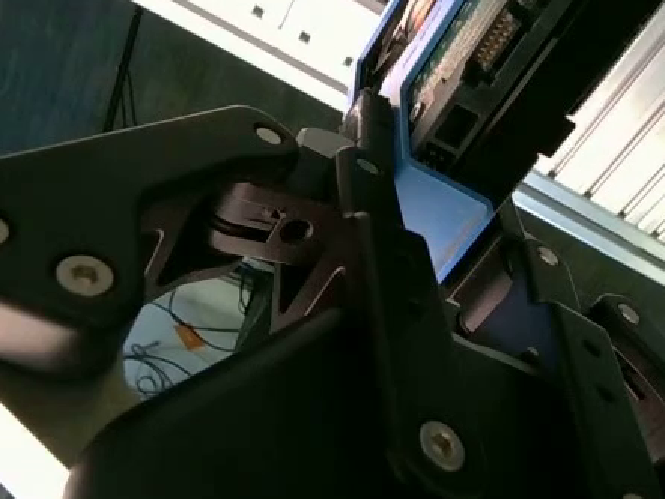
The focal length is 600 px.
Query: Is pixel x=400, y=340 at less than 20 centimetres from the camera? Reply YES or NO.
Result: YES
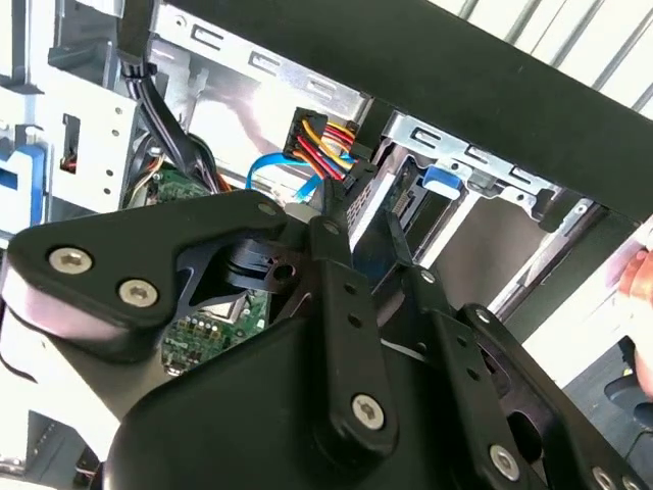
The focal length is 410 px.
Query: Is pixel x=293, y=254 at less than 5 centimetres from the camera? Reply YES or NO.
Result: NO
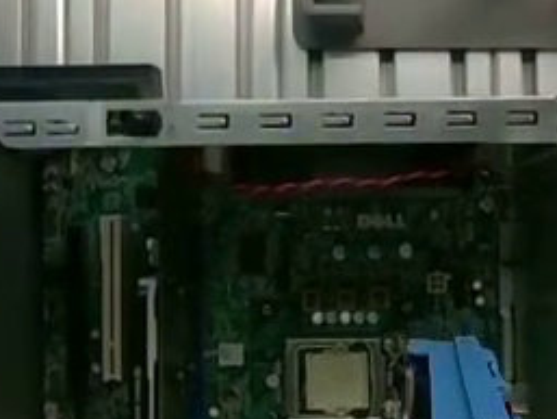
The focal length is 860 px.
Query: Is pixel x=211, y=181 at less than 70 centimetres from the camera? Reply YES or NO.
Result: YES
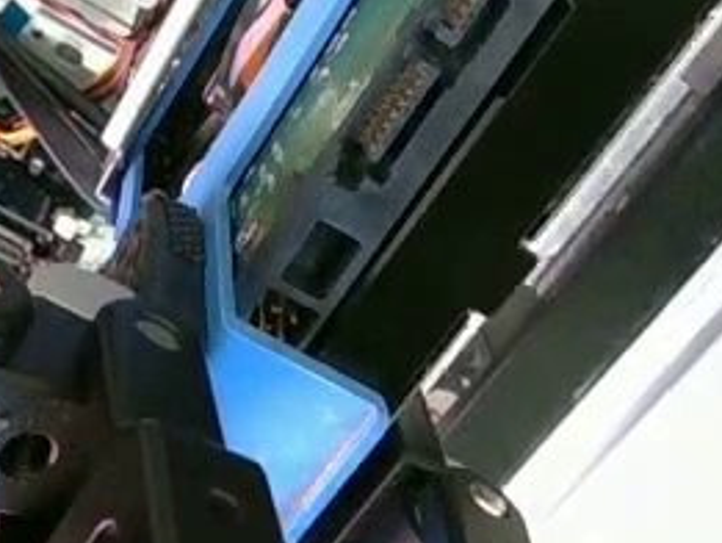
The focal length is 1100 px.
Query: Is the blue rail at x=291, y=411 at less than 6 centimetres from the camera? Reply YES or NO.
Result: NO
